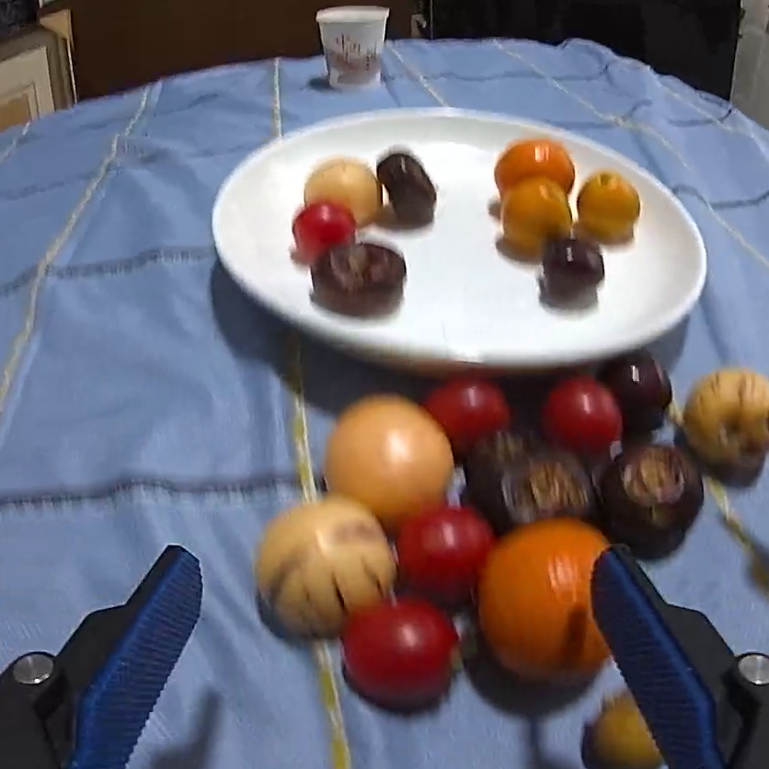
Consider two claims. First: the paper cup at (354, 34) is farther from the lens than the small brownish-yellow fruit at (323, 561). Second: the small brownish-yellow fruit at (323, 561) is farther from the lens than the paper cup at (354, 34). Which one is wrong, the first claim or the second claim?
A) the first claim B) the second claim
B)
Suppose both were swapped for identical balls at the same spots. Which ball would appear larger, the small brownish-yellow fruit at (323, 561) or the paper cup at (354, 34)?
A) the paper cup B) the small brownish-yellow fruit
B)
